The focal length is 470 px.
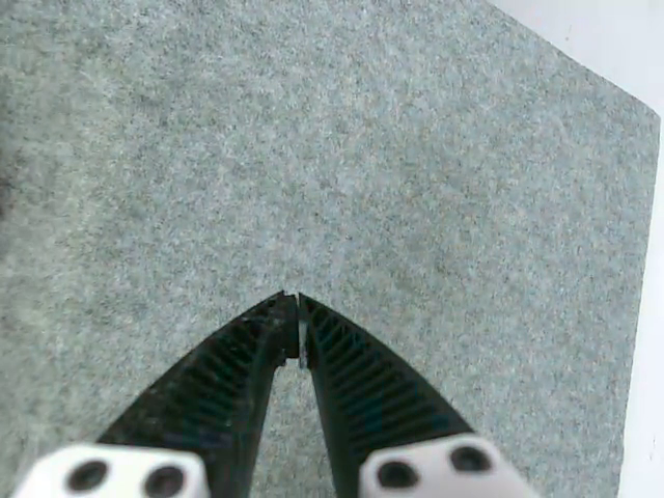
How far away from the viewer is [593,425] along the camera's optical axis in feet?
1.147

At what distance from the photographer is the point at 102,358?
8.65 inches

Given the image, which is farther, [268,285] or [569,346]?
[569,346]

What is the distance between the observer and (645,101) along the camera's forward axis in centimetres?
38.7

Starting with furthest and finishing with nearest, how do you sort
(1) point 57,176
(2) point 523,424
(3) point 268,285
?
(2) point 523,424, (3) point 268,285, (1) point 57,176

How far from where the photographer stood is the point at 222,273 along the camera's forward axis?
9.63 inches

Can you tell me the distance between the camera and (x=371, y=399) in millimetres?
94

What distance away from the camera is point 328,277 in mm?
269

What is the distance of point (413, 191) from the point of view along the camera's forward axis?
0.294 metres

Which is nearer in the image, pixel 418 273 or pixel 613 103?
pixel 418 273

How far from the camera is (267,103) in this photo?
0.846ft

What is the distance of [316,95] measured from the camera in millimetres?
270

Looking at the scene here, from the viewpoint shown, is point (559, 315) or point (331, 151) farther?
point (559, 315)

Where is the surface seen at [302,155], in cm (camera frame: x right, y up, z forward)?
(-1.3, 4.9, 26.5)

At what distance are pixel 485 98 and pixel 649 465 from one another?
30.5 centimetres

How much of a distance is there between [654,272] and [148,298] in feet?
1.256

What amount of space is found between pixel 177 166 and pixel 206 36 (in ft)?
0.232

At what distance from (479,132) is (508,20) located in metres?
0.086

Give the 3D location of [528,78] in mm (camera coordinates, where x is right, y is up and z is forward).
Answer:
(144, 116, 335)

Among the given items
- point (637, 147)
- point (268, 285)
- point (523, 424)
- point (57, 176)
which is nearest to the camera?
point (57, 176)

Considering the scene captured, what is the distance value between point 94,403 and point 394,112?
8.90 inches

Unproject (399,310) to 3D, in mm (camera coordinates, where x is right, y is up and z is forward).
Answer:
(45, -42, 287)

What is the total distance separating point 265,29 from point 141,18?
63 millimetres
